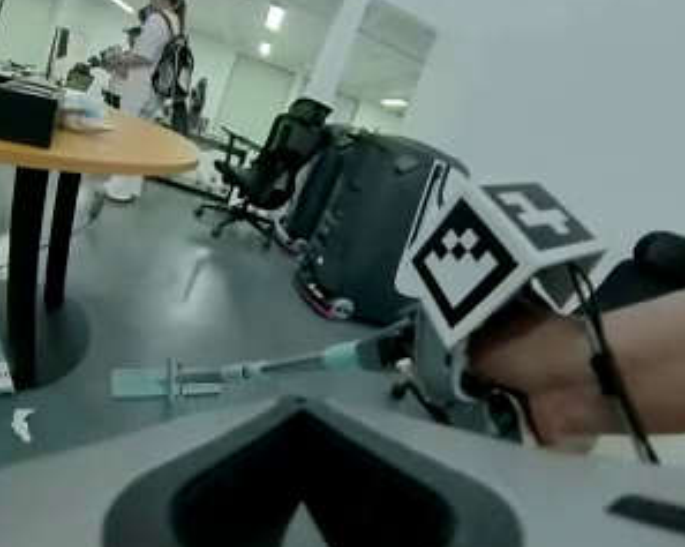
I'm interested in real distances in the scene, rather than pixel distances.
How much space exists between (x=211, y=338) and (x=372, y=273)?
0.93m

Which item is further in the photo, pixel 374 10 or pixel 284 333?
pixel 374 10

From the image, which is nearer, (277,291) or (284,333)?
(284,333)

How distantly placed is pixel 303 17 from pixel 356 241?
359.7 centimetres

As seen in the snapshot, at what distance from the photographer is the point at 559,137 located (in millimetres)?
1524

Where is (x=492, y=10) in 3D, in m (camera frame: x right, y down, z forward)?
(1.191, -1.947, 2.119)

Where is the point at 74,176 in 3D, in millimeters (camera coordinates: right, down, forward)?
(-853, -294, 896)

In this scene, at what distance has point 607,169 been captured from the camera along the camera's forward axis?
50.15 inches

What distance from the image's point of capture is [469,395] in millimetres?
195

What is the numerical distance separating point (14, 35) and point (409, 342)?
646.0 cm

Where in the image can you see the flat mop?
[160,381]

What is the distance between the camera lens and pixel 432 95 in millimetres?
2736

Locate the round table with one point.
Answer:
(107, 151)

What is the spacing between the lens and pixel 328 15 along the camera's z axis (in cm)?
346.3

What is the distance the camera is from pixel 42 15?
130.43 inches

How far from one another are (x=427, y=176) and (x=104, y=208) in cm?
201.8

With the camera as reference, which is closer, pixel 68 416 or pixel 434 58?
pixel 68 416

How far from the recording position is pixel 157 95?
1.83 m

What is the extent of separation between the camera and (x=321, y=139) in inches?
93.76
